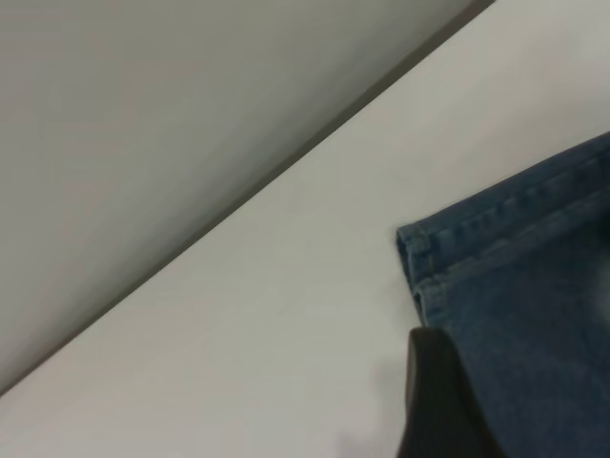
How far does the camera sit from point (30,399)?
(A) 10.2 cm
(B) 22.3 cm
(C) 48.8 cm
C
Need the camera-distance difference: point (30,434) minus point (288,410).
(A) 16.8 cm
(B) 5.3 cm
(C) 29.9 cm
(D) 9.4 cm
D
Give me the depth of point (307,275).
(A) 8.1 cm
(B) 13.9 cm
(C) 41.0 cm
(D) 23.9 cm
C
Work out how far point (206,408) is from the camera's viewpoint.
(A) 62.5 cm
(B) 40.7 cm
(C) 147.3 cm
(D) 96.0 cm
B
